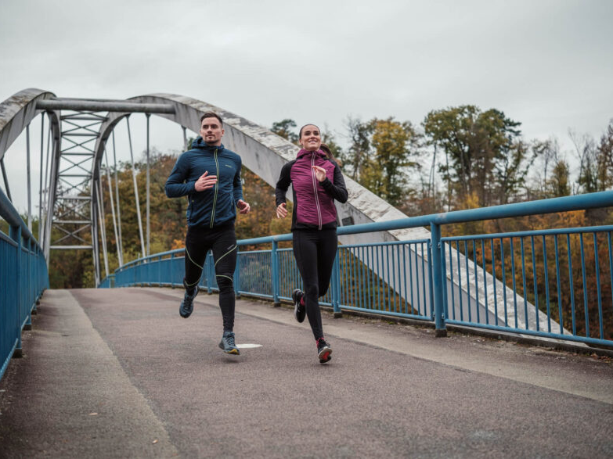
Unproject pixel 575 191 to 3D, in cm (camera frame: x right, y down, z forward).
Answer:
(1352, -189, 3079)

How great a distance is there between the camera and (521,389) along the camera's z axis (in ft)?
10.3

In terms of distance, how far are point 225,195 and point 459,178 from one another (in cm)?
4473

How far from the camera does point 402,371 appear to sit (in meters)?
3.63

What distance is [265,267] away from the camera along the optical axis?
29.1ft

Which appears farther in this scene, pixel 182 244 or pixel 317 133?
pixel 182 244

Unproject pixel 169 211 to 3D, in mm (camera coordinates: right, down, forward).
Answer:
(-10016, -1317, 43948)

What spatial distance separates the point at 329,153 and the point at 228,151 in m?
0.78

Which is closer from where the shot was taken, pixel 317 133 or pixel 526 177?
pixel 317 133

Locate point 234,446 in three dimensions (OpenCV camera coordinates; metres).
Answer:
(-0.27, 0.80, 2.22)

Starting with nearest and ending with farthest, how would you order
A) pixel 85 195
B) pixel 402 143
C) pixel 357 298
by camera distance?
pixel 357 298
pixel 402 143
pixel 85 195

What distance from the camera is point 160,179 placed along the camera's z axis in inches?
1779

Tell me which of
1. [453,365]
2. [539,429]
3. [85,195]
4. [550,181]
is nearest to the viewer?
[539,429]

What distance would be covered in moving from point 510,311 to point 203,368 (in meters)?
2.53

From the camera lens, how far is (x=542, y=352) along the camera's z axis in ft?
14.1

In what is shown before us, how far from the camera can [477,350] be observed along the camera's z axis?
14.5 feet

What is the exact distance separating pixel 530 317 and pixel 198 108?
42.7 ft

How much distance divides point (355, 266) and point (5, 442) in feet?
15.5

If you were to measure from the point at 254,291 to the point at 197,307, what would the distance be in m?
1.20

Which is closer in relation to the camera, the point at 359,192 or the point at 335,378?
the point at 335,378

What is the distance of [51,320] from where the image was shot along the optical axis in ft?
22.5

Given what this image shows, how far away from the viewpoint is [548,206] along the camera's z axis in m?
4.03

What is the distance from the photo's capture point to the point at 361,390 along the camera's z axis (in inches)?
123
